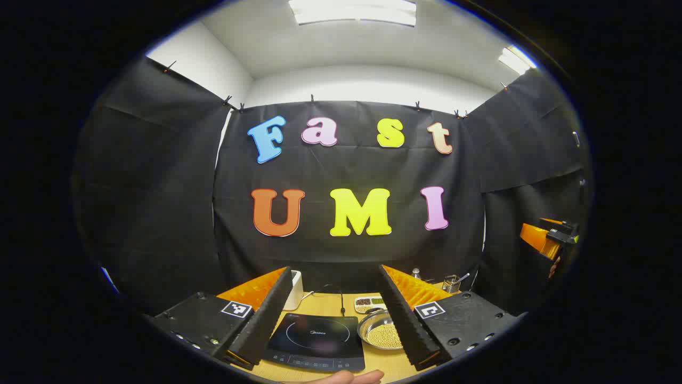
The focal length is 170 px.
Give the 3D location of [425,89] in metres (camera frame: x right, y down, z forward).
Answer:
(0.928, -1.278, 1.304)

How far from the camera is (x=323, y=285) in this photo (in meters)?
0.81

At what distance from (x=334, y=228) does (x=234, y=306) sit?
84.1cm

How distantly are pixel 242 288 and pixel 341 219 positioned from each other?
814mm

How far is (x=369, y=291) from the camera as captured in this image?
2.652 feet

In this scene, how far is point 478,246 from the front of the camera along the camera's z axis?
79.3 centimetres

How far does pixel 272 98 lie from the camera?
1.28 metres

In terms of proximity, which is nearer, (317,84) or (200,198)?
(200,198)

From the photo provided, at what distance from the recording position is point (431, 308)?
60 mm

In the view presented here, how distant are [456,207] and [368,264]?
0.66 m

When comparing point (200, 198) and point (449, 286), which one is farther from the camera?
point (200, 198)

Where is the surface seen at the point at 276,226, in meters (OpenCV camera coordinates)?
(-0.341, 0.199, 0.875)

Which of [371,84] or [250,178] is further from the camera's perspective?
[371,84]

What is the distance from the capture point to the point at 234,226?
2.759 ft

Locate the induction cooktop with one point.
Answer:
(315, 342)

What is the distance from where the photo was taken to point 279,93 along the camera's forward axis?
129.4 cm

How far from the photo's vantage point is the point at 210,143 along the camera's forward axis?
0.82 m

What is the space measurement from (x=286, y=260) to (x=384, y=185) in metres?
0.72
